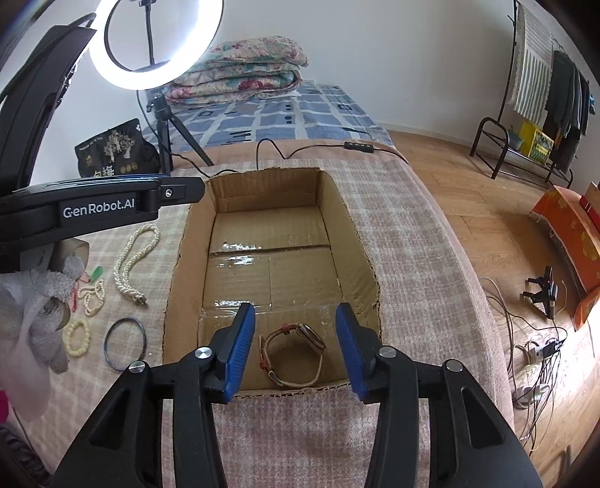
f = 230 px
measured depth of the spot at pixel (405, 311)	8.9 inches
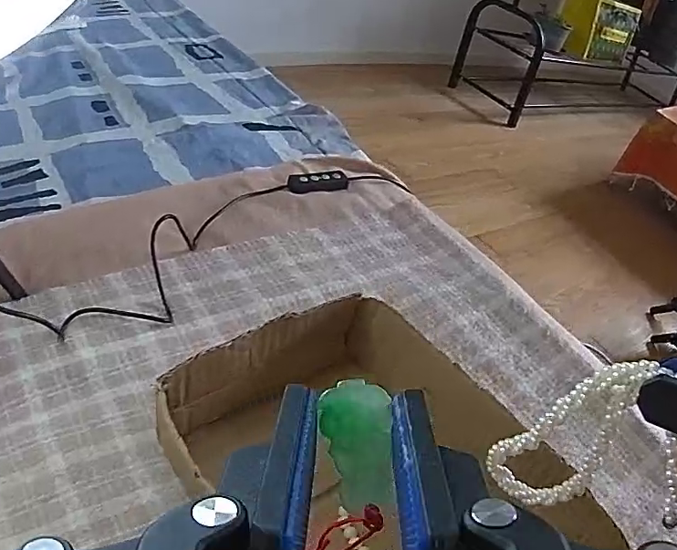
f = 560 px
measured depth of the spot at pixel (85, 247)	17.7 inches
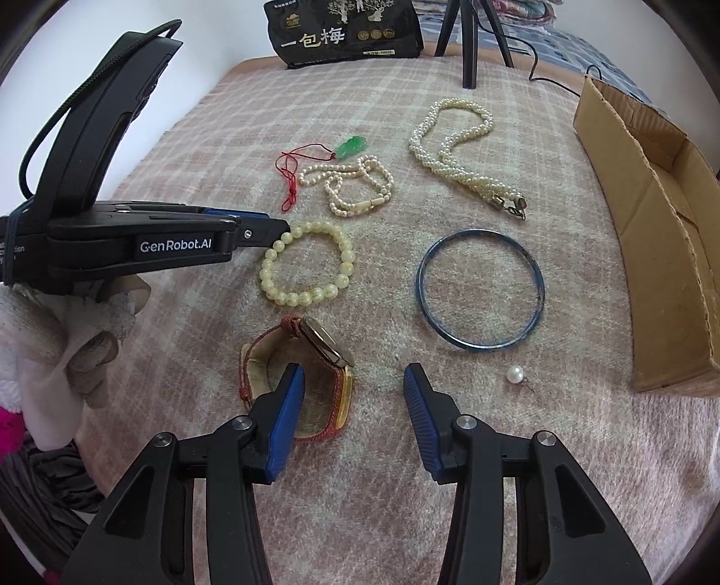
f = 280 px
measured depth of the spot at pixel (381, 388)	4.8 inches
